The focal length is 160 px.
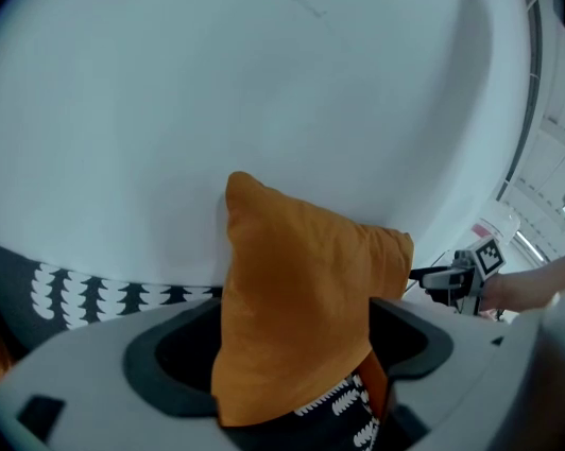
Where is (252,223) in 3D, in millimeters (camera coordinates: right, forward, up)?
(-24, 129, 2)

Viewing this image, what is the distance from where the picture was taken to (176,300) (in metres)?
0.20

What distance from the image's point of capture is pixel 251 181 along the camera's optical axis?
131mm

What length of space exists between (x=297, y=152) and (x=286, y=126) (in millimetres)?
27

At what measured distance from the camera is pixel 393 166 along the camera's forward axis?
201 millimetres

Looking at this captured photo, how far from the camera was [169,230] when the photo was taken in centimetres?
15.2

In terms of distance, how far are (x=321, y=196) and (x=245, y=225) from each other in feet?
0.35

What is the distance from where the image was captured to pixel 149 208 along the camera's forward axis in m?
0.13

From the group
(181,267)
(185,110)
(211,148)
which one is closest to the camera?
(185,110)

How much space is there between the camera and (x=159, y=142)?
3.99 inches

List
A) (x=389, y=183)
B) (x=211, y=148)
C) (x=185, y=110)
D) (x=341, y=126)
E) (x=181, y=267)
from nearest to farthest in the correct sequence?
(x=185, y=110), (x=211, y=148), (x=341, y=126), (x=181, y=267), (x=389, y=183)

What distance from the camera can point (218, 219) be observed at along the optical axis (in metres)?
0.17

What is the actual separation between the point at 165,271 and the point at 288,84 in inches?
9.66

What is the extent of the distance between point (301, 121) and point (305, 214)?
8.7 cm

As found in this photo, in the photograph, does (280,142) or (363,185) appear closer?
(280,142)

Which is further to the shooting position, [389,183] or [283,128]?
[389,183]

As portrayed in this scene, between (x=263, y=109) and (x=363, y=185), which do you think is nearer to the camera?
(x=263, y=109)

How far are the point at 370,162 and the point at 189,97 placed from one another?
0.676ft

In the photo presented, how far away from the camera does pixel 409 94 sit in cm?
13.2

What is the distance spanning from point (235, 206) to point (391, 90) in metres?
0.21

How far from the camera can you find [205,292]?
0.762ft

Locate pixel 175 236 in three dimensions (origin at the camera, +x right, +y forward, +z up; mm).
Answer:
(-116, 159, -12)

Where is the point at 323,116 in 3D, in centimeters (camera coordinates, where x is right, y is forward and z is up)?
(3.7, 13.1, 10.4)
